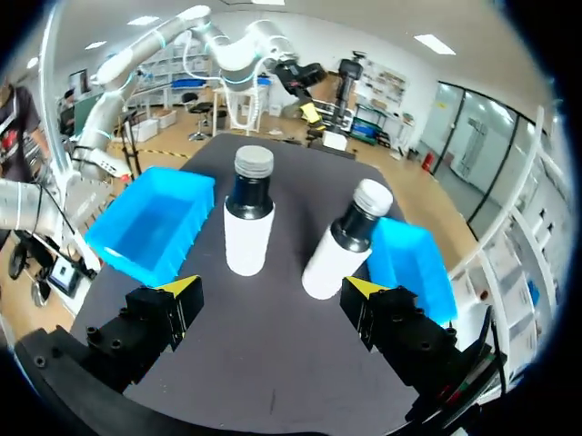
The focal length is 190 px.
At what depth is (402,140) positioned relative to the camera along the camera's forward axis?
3721 millimetres

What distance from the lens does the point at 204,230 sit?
0.346m

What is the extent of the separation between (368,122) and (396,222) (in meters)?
4.071

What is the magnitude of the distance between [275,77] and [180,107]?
2.181 metres

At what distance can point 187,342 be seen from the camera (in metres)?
0.197

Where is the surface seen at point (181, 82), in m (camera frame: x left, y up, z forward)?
(2.123, 2.812, 3.026)

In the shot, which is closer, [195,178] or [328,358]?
[328,358]

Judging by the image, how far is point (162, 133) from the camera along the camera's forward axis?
2.336 meters

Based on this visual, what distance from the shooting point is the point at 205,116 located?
253.3 cm

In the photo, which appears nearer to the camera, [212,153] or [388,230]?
[388,230]

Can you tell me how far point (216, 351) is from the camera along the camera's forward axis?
0.199 m

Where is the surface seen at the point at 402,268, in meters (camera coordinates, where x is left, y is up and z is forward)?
(-0.269, -0.123, 0.350)

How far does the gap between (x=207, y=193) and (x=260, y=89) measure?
249.1 centimetres

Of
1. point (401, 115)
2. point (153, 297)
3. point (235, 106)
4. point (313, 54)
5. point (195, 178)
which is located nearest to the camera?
point (153, 297)

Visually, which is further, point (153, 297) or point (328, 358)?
point (328, 358)

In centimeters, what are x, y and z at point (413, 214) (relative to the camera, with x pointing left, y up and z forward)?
(-160.7, -2.7, 192.4)

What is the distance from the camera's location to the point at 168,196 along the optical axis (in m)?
0.381

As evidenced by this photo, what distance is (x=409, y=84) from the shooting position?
2.888 m

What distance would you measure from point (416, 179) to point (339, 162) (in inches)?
117.71

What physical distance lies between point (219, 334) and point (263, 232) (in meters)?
0.160

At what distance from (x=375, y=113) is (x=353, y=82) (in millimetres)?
2003

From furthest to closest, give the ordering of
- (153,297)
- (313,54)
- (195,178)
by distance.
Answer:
1. (313,54)
2. (195,178)
3. (153,297)

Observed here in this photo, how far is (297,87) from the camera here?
1.160ft
